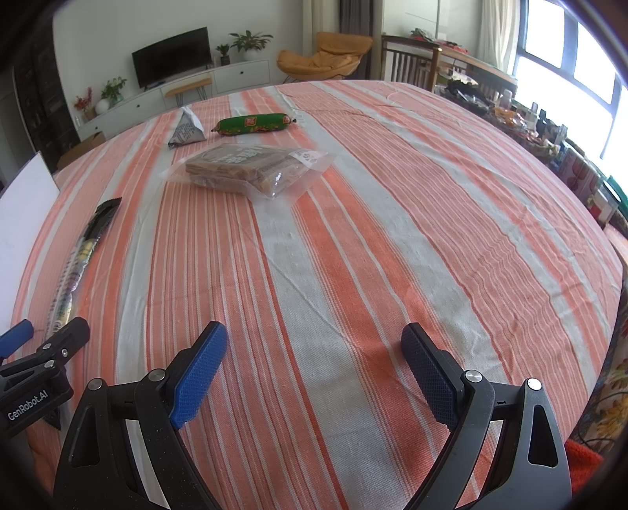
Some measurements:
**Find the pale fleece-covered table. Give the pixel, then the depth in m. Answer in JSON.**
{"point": null, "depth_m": null}

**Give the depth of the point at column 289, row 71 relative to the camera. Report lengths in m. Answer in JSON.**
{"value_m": 1.490}

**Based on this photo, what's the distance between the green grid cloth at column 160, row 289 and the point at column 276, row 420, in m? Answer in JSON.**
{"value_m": null}

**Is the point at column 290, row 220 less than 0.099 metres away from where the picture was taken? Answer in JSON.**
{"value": false}

